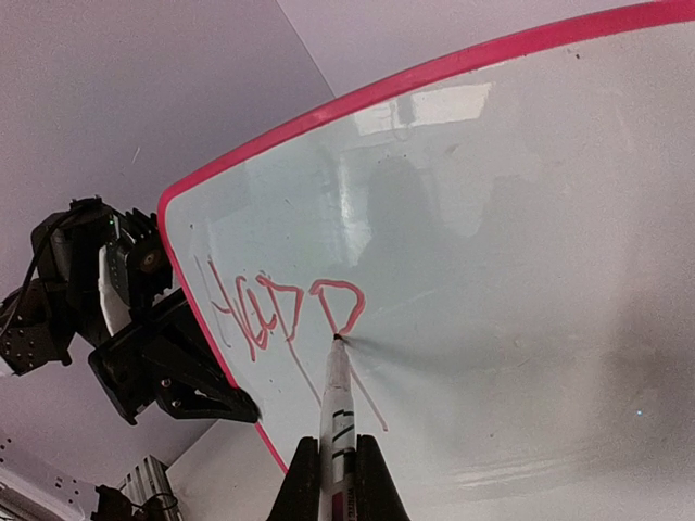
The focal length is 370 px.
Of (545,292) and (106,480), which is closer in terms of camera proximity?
(545,292)

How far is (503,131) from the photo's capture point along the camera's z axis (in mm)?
89

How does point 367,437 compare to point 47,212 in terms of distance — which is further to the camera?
point 47,212

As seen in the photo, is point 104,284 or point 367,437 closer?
point 367,437

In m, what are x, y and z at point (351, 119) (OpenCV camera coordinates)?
(0.004, -0.043, 0.109)

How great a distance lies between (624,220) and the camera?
0.081 metres

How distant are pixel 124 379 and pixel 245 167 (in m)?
0.160

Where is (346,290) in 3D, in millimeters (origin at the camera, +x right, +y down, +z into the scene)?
(3, 11, 136)

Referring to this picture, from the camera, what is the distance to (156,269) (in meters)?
0.197

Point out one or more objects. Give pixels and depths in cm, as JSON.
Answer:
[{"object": "marker", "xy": [337, 396], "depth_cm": 11.1}]

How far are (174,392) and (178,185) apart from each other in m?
0.139

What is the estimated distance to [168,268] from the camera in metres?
0.207

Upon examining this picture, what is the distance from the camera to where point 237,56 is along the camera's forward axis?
0.600m

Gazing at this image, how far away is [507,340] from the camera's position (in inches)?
4.40

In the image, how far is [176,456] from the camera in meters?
0.647

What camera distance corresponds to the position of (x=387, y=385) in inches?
5.69

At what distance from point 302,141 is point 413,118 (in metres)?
0.039

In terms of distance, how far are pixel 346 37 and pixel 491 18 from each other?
28.4 centimetres
